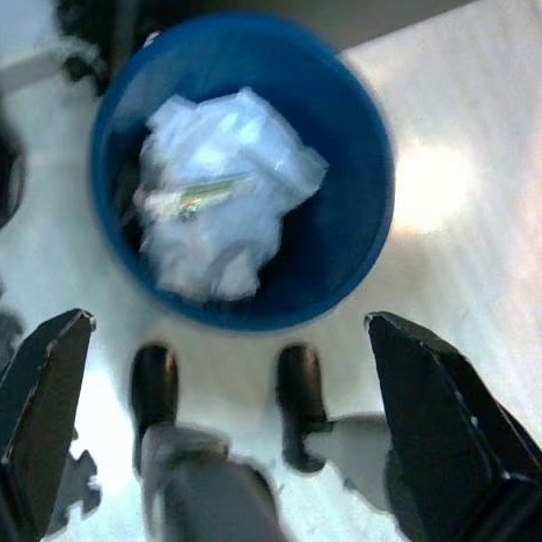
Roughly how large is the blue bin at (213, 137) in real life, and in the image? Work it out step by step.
Physical size ≈ 28.8 cm
Opposite edges: (143, 47), (340, 300)
Apparent size = √((340 - 143)² + (300 - 47)²) = 321 px
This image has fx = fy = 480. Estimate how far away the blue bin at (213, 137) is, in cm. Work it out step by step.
Distance from the camera = focal length × physical size / apparent size = 480 × 28.8 / 321 = 43.1 cm
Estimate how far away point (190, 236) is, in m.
0.539
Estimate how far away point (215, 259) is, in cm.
55.0
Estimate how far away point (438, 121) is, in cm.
79.1
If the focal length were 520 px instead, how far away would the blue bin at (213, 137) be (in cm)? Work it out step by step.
Distance from the camera = focal length × physical size / apparent size = 520 × 28.8 / 321 = 46.7 cm
